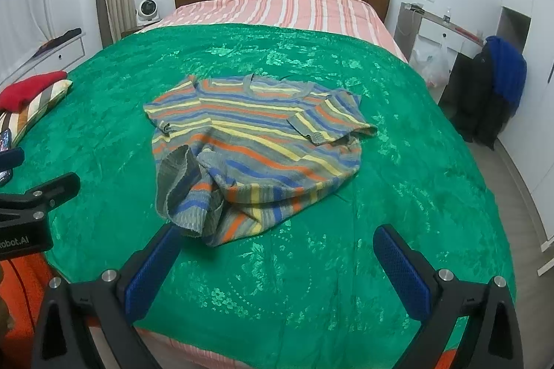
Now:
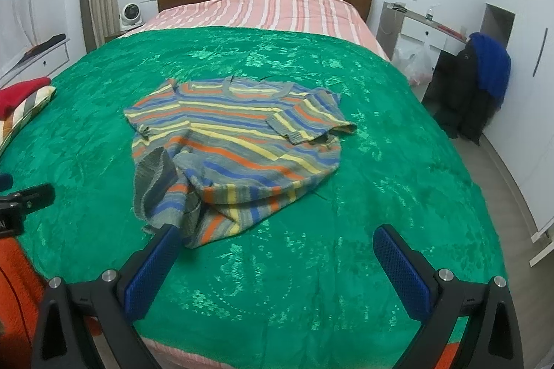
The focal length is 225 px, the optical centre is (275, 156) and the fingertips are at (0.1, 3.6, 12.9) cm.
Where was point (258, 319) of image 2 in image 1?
[276, 318]
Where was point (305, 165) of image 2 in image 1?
[327, 167]
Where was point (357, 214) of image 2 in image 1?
[375, 217]
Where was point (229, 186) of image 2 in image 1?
[253, 186]
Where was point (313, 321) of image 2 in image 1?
[329, 322]
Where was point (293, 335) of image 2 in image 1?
[309, 335]
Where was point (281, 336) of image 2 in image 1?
[297, 336]
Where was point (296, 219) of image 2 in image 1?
[317, 220]
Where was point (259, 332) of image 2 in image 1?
[276, 331]
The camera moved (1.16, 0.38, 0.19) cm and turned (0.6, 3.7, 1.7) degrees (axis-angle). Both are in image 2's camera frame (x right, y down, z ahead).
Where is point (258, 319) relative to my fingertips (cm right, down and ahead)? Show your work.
In image 1: (276, 318)
Lens distortion: too large to triangulate
Depth by eye ≈ 18.6 cm
Right of the camera ≈ -1.7 cm
Down from the camera ≈ 16.6 cm
Offset = (right, down, depth) − fingertips = (-1.7, 16.6, 18.6) − (0.1, 3.6, 12.9) = (-1.8, 13.0, 5.7) cm
If I closed now, would that point be between the fingertips? no
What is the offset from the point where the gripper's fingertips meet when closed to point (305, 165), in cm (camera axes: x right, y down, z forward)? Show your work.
In image 1: (327, 167)
Lens distortion: small
With the camera's turn undone = (327, 167) rotated by (-0.6, -3.7, -1.7) degrees = (312, 168)
Parallax in x = 312 − 305 = 7 px, too small to triangulate
Depth by eye ≈ 33.4 cm
Right of the camera ≈ 4.6 cm
Down from the camera ≈ 1.4 cm
Offset = (right, down, depth) − fingertips = (4.6, 1.4, 33.4) − (0.1, 3.6, 12.9) = (4.5, -2.2, 20.5) cm
If I closed now, would that point be between the fingertips? no
